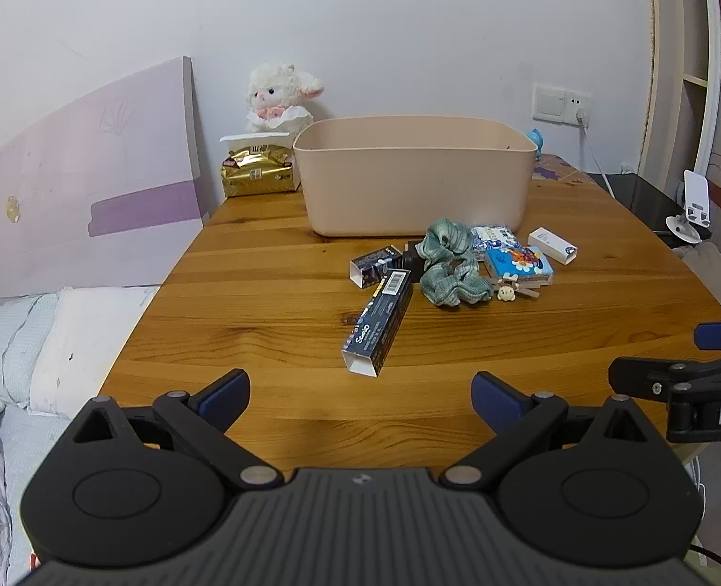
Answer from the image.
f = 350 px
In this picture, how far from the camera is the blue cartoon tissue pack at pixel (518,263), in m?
0.335 m
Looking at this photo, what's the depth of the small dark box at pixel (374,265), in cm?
34.5 cm
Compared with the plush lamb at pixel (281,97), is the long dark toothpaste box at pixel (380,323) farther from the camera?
no
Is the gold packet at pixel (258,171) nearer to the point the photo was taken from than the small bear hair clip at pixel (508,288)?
no
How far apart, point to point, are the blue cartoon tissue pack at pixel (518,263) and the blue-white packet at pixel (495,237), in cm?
5.3 cm
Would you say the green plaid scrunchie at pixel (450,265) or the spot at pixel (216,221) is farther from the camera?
the spot at pixel (216,221)
